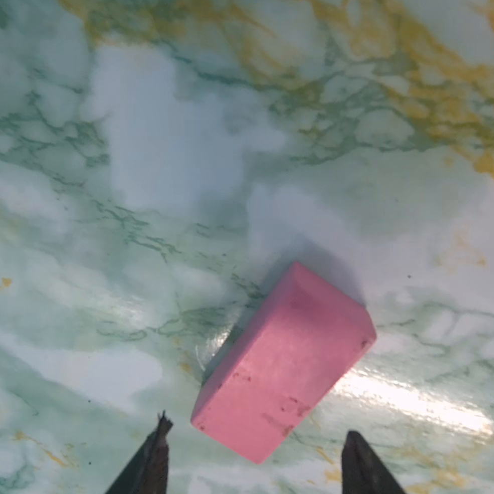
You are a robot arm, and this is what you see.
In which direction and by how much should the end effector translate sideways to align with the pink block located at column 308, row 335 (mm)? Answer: right by 16 mm
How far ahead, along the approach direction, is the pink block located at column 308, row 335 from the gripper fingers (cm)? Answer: 1 cm
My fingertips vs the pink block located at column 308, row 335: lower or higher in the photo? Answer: lower
